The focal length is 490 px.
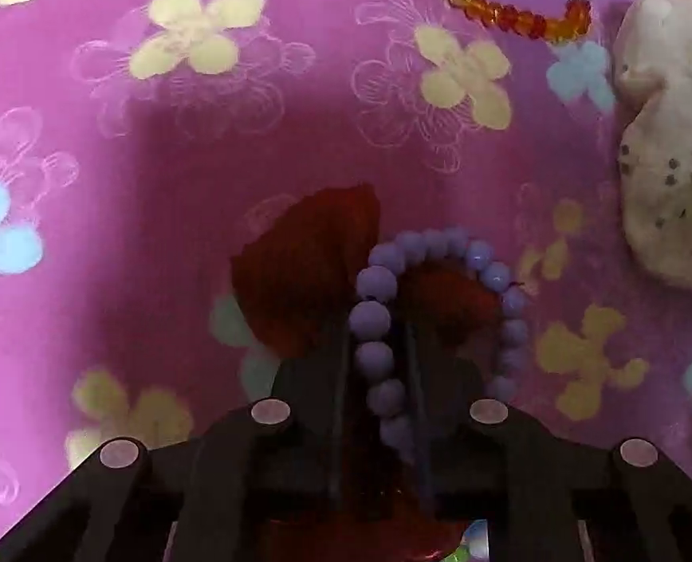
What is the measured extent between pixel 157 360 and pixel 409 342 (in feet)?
0.234

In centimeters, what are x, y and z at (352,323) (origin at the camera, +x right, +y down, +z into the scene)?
(0.1, 0.9, 10.9)

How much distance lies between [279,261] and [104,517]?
80 mm

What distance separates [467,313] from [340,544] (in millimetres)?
69

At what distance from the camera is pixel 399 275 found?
0.408ft

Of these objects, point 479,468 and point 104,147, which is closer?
point 479,468

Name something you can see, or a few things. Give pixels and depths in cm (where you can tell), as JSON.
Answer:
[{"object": "dark red bow", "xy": [304, 266], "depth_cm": 12.4}, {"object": "purple bead bracelet", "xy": [505, 304]}]

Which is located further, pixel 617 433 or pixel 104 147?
pixel 617 433

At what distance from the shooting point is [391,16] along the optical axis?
14.4 cm

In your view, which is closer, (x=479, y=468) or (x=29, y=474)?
(x=479, y=468)

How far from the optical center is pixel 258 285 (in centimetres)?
12.7

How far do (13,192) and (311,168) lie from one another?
0.091 metres

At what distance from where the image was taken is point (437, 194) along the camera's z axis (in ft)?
0.480

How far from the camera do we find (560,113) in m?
0.157

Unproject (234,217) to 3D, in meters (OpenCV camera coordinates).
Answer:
(-0.031, -0.017, 0.134)

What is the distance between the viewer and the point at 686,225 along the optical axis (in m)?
0.145

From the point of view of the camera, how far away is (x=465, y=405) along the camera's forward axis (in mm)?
83

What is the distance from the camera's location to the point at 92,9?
4.87 inches
